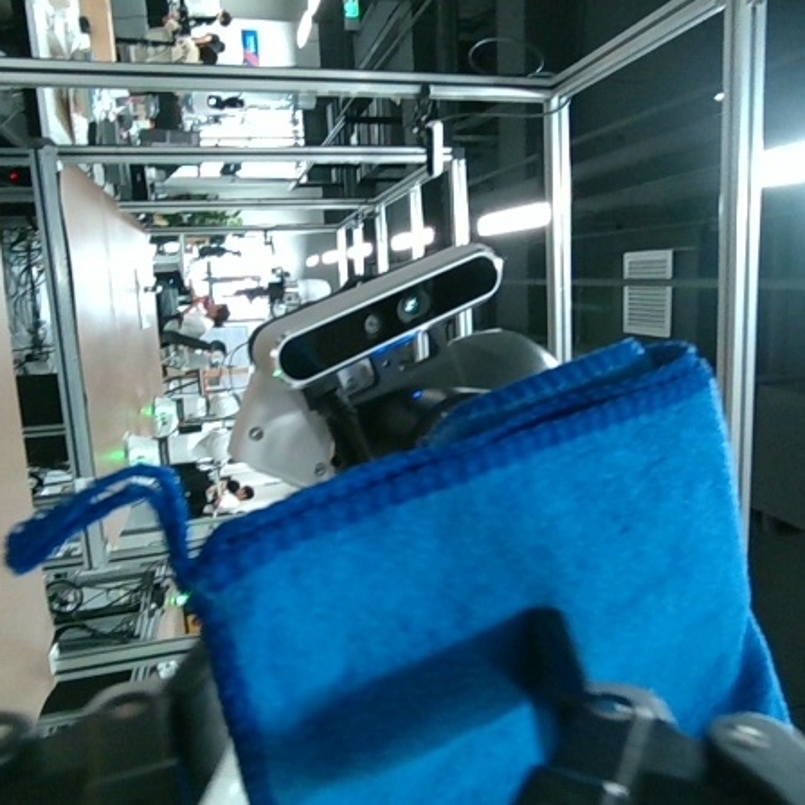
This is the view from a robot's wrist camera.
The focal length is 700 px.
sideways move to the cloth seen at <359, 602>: 0.3 centimeters to the left
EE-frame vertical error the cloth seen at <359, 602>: 3.0 centimeters up
